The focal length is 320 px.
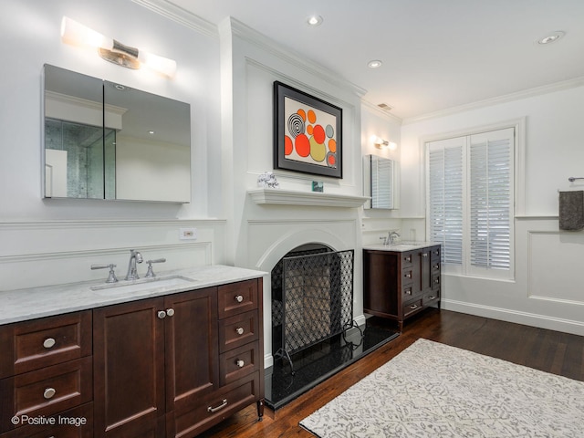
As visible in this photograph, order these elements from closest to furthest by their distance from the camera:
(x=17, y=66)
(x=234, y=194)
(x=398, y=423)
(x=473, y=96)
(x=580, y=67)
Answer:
(x=17, y=66)
(x=398, y=423)
(x=234, y=194)
(x=580, y=67)
(x=473, y=96)

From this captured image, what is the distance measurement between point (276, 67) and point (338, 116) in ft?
2.99

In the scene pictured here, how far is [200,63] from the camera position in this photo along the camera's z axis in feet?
7.94

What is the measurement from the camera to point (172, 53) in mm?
2270

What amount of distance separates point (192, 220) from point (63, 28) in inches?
51.5

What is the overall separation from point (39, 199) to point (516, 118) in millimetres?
4742

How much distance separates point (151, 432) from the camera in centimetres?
153

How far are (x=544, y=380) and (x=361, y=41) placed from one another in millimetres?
3091

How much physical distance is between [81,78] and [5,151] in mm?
559

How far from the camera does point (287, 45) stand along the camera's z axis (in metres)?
2.75

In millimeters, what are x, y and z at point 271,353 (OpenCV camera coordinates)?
(-171, 1118, 2627)

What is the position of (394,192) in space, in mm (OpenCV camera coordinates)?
(1483, -389, 4570)

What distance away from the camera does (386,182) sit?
4.39 m

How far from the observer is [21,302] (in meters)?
1.36

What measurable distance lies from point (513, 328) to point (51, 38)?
16.0 feet

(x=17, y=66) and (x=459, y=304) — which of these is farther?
(x=459, y=304)

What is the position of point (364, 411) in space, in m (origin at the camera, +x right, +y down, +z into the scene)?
(0.48, 1.26, 2.07)

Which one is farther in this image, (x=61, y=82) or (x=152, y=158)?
(x=152, y=158)

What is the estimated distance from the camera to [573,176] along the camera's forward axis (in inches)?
137

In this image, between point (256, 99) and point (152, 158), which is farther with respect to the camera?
point (256, 99)

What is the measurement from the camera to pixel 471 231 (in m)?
4.17

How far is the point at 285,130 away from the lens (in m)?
2.84

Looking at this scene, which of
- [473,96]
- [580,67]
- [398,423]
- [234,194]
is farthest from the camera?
[473,96]
